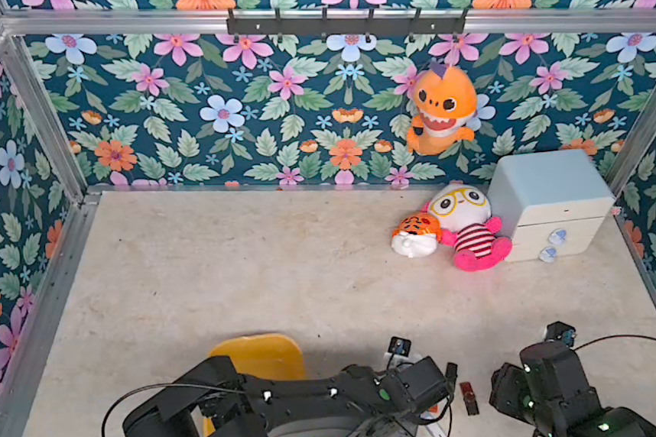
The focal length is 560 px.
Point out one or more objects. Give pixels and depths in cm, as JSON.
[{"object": "white mini drawer cabinet", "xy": [547, 205], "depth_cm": 100.8}, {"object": "white pink striped plush doll", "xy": [460, 213], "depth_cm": 109.9}, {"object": "orange dinosaur plush toy", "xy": [445, 98], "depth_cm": 97.9}, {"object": "small tiger plush toy", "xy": [417, 233], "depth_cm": 107.6}]
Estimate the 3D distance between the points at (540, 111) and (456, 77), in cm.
24.8
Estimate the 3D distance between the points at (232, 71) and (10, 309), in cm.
60.4
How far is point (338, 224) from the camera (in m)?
1.169
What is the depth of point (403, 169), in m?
1.236
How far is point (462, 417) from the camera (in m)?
0.908
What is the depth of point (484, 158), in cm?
120.9
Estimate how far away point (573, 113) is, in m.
1.122
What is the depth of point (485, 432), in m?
0.889
